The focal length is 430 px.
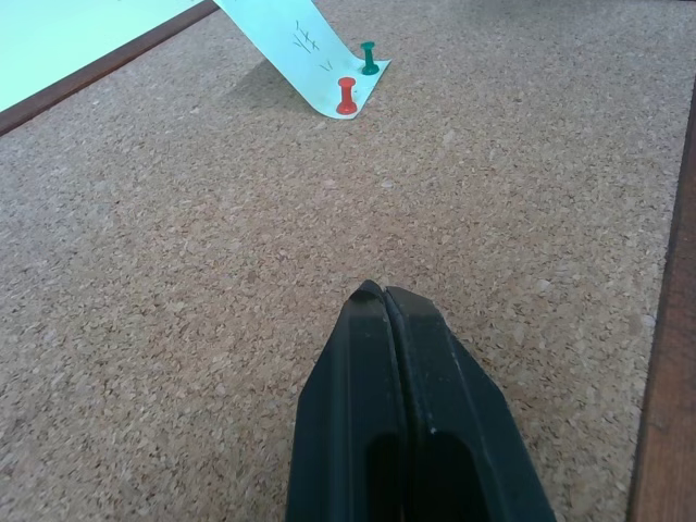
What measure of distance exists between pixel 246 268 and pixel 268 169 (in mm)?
46

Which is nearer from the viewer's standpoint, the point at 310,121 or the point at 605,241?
the point at 605,241

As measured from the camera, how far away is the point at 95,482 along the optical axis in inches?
3.47

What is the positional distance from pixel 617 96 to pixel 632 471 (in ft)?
0.445

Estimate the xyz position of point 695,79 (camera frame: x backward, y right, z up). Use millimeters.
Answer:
(-157, 129, 69)

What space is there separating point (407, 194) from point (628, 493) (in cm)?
9.2

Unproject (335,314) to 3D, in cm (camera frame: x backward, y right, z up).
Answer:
(-10.8, -0.3, -1.3)

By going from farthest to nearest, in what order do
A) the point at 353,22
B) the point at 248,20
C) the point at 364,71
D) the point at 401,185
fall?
1. the point at 353,22
2. the point at 364,71
3. the point at 248,20
4. the point at 401,185

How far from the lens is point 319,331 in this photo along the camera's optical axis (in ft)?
0.347

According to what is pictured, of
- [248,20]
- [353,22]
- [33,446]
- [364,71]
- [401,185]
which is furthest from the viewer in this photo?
[353,22]

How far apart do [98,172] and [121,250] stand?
1.98 inches

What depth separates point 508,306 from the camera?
104 millimetres

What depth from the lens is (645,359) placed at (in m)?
0.092

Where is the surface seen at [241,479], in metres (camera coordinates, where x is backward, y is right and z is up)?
(-0.086, -0.021, -0.043)

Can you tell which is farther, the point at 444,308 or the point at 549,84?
the point at 549,84

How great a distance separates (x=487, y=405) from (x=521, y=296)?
0.153 feet

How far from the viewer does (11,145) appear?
0.186 meters

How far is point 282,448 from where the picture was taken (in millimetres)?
88

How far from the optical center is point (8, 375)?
10.8cm

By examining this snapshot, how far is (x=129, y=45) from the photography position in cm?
24.5

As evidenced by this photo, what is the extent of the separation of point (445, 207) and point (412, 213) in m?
0.010

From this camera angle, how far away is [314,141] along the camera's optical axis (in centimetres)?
15.9
